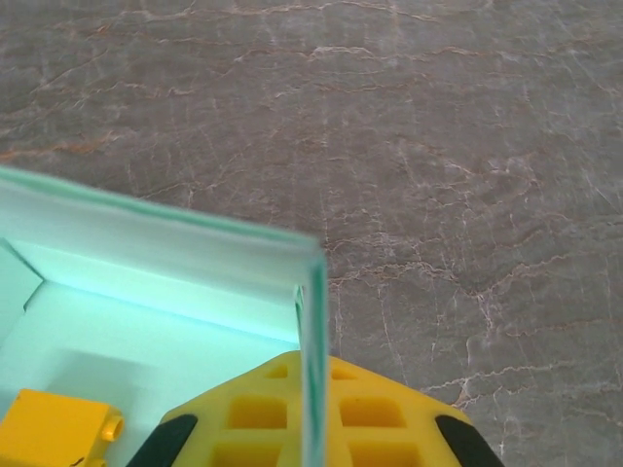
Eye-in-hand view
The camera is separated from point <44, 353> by 0.182m.
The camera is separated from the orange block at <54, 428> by 0.149m.
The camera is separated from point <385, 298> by 0.202m.
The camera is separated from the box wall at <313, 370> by 0.080m.
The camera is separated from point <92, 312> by 0.190m.
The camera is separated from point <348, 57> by 0.248m.
